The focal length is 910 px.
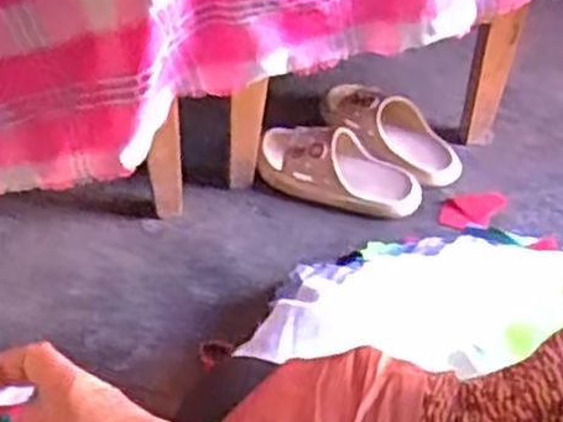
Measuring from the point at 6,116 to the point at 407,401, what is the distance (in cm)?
62.9

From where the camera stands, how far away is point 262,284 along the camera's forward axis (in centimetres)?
109.3

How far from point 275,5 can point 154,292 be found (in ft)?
1.30

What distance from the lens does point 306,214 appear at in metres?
1.17

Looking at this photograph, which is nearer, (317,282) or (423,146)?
(317,282)

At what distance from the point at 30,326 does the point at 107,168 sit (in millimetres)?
232

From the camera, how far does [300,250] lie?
3.718 feet

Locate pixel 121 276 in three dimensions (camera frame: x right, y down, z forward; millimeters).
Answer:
(-192, 79, 1098)

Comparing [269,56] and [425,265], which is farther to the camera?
[425,265]

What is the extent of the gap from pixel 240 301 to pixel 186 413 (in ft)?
0.50

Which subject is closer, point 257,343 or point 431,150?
point 257,343

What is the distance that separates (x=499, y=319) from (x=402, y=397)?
548mm

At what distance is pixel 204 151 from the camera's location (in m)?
1.21

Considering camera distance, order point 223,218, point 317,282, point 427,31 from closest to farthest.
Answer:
point 427,31
point 317,282
point 223,218

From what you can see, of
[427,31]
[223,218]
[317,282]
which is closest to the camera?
[427,31]

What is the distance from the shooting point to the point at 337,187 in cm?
116.4

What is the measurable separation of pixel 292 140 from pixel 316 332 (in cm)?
34.9

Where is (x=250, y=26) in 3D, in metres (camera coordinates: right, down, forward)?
(-0.030, -0.178, 0.874)

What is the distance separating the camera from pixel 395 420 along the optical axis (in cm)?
38.3

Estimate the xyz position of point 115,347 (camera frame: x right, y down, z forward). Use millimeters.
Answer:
(-186, 153, 1027)

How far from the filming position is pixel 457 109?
1.37 m

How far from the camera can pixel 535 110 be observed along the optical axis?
1.28 metres

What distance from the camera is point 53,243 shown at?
1.11 m
